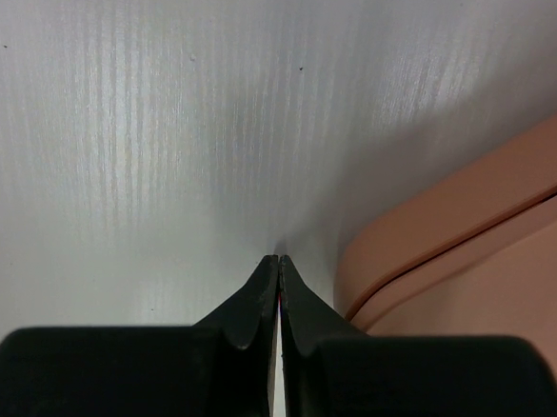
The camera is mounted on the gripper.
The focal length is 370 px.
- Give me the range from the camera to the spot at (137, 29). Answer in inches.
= 4.8
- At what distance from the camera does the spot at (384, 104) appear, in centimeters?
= 12.6
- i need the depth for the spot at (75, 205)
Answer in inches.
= 5.9
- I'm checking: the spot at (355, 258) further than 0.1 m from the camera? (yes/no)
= Yes.
